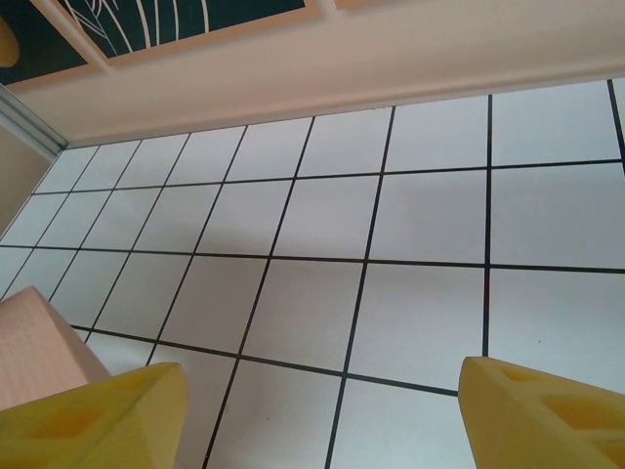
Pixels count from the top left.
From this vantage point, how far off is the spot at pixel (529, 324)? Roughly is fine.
The distance between the lens and the spot at pixel (529, 324) is 271 mm.
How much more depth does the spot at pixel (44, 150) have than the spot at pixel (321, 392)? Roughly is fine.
Along the depth axis, the spot at pixel (44, 150) lies beyond the spot at pixel (321, 392) by 422 mm.
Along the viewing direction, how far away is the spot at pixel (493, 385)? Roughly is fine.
The distance from the camera to the spot at pixel (493, 385) comes out to 76 mm.
